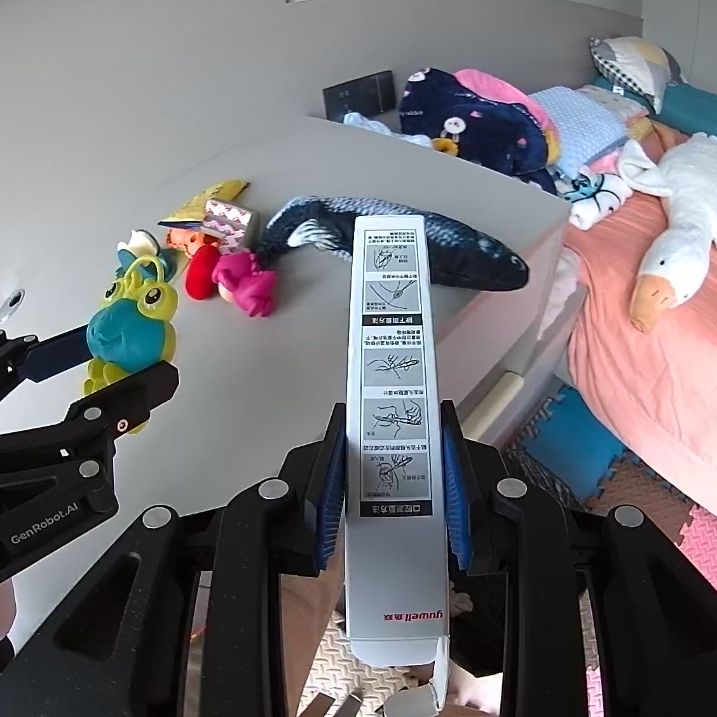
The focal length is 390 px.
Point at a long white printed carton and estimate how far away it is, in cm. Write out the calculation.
Position in the image: (395, 400)
Endpoints: (347, 440), (441, 439)
Size in the image = √((441 − 347)² + (440 − 439)²) = 94 px
Real size ≈ 2.5 cm
Distance = focal length × real size ÷ size in the image = 390 × 2.5 ÷ 94 = 10.4 cm
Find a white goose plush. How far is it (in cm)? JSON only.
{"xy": [681, 215], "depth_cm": 69.0}
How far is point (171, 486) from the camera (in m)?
0.207
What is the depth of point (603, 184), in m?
0.786
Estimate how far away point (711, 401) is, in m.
0.597
